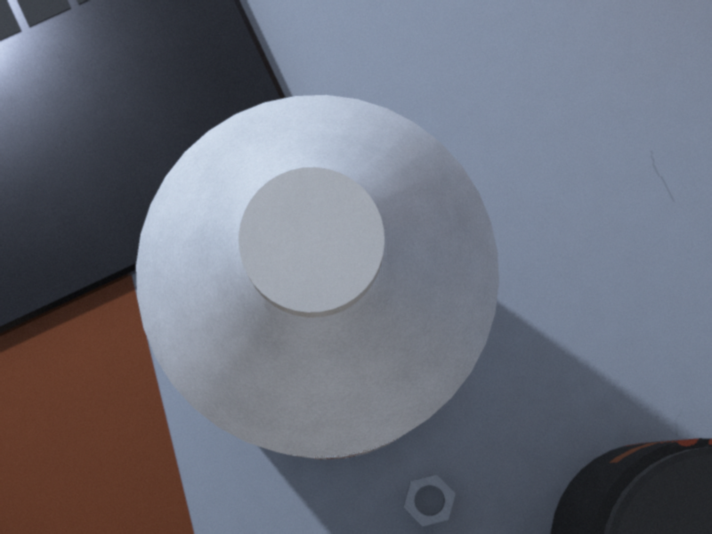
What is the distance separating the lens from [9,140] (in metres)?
0.736

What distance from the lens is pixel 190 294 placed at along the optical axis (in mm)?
483

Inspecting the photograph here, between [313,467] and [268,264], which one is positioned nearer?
[268,264]

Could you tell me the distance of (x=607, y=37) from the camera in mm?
752

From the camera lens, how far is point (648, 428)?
29.10 inches

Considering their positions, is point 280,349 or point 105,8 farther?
point 105,8

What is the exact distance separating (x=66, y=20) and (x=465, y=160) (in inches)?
5.87

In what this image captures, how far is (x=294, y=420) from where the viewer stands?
49.2 cm

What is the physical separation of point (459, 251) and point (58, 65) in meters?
0.286

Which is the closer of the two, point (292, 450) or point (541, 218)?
point (292, 450)

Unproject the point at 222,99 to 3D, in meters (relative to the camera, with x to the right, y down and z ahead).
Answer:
(-0.047, -0.059, 0.737)

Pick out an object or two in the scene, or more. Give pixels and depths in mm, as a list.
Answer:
- bottle (317, 276): 432 mm

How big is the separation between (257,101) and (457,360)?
0.257 meters

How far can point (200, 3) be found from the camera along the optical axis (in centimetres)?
74.1

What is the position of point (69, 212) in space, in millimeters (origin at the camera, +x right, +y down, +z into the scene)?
(-100, -19, 734)

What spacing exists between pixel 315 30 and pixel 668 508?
0.244m

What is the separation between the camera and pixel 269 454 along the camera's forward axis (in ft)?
2.421

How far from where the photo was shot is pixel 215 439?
738mm
